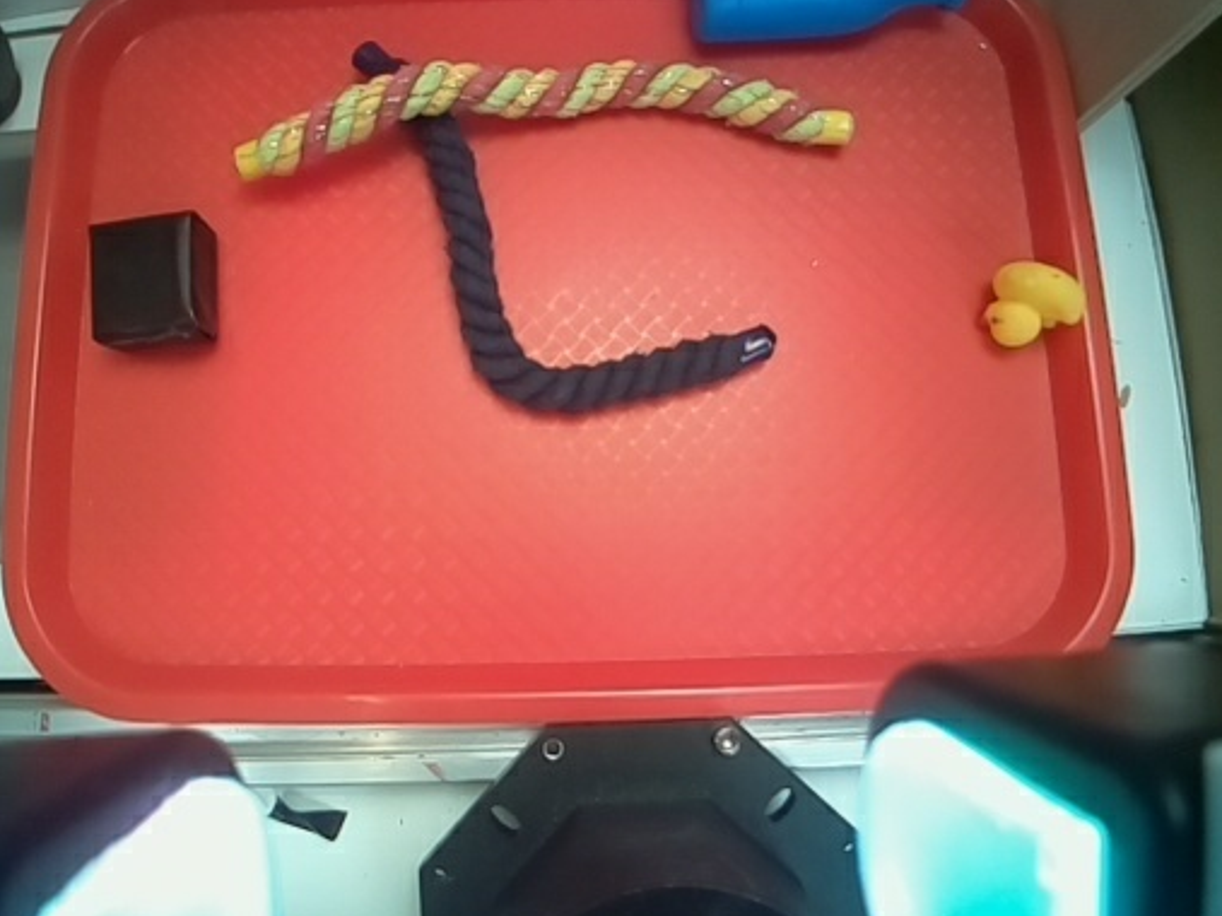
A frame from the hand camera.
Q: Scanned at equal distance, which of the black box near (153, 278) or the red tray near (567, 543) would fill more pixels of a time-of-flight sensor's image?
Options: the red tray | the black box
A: the red tray
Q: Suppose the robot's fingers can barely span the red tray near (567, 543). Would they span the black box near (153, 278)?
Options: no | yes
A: yes
